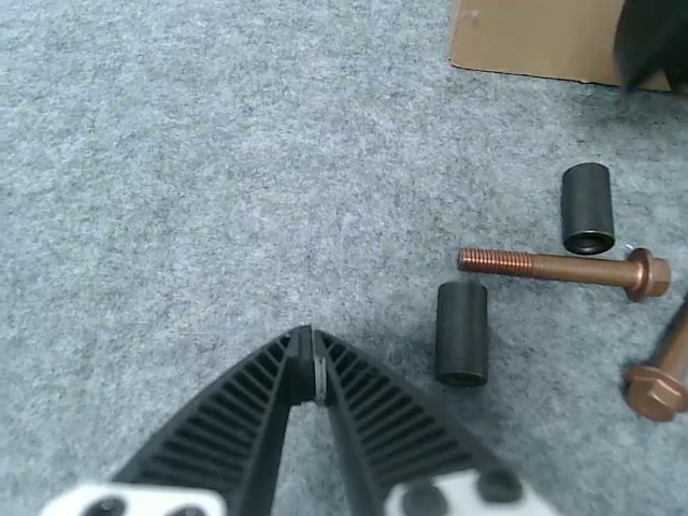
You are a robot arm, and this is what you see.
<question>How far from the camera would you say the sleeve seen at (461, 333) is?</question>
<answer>The sleeve seen at (461, 333) sits about 5 inches away.</answer>
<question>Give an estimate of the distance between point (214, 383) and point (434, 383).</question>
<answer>It comes to 3 inches.</answer>
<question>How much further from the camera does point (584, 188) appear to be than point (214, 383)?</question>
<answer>Approximately 2 inches.</answer>
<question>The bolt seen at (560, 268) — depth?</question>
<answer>Close to 6 inches.</answer>
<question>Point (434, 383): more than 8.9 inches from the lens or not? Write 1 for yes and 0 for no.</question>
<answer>0</answer>
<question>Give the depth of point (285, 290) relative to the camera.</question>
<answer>Estimated at 6 inches.</answer>
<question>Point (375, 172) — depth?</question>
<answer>Around 6 inches.</answer>
